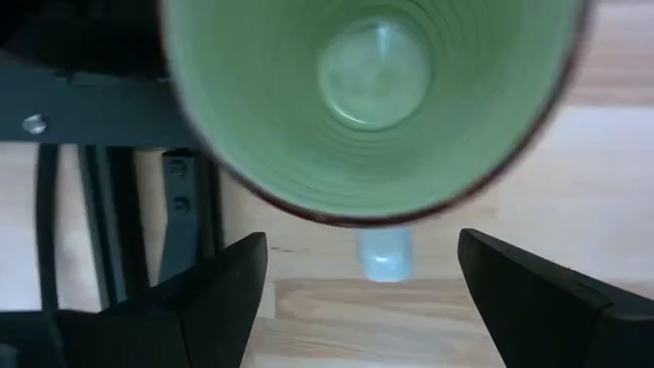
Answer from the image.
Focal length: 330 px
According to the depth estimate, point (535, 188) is 16.9 cm from the camera.
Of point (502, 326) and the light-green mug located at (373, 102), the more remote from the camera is the light-green mug located at (373, 102).
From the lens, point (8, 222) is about 24.7 cm away.
